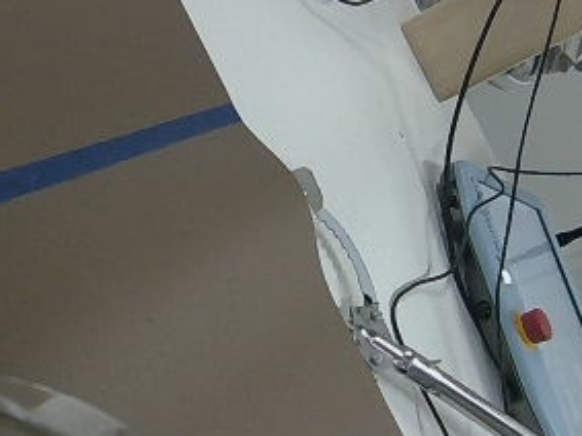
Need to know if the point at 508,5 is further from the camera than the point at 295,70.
Yes.
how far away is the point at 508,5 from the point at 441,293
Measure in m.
0.329
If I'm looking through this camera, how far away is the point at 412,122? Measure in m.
0.935
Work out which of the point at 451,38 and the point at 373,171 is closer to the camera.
point at 373,171
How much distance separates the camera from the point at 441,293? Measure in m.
0.823
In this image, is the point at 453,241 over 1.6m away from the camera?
No.
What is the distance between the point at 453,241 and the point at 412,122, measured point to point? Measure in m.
0.133
